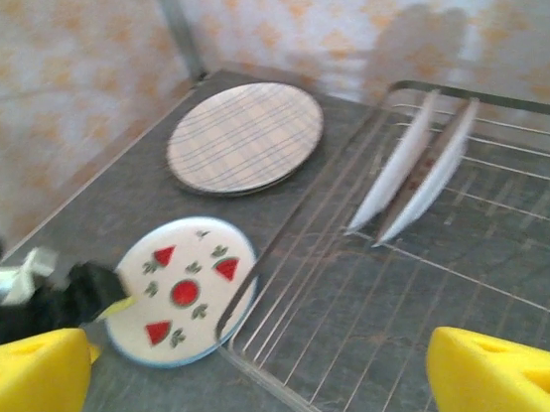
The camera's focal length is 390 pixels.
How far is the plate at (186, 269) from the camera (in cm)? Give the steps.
True size ≈ 20.5 cm
Edges: (142, 364), (206, 218)
Apparent size = √((206 − 142)² + (364 − 218)²) = 159 px
Distance = focal length × true size / apparent size = 390 × 20.5 / 159 = 50.3 cm
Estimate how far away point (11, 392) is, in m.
0.065
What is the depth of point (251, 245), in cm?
52.4
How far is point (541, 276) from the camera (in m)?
0.411
